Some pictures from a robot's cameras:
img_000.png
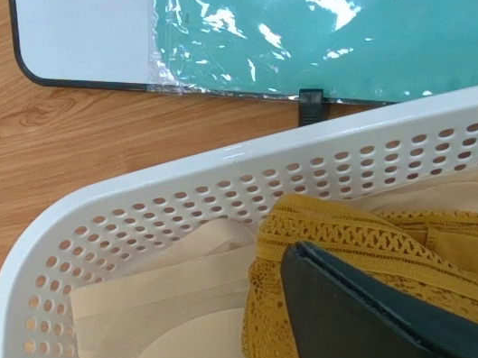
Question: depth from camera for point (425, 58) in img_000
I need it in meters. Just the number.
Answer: 0.325

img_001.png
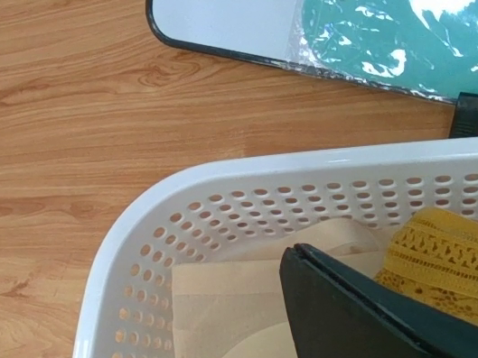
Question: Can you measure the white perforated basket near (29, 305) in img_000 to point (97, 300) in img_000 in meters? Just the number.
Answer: 0.036

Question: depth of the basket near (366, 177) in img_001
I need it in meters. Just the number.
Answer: 0.282

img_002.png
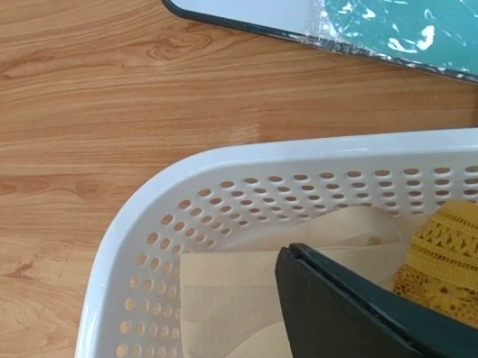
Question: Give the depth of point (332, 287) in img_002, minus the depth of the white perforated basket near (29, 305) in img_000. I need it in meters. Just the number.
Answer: -0.180

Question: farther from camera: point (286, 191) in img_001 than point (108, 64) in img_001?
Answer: no

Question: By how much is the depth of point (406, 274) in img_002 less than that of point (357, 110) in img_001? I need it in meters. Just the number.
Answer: 0.117

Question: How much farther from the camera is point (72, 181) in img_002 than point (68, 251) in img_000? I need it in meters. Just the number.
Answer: 0.087

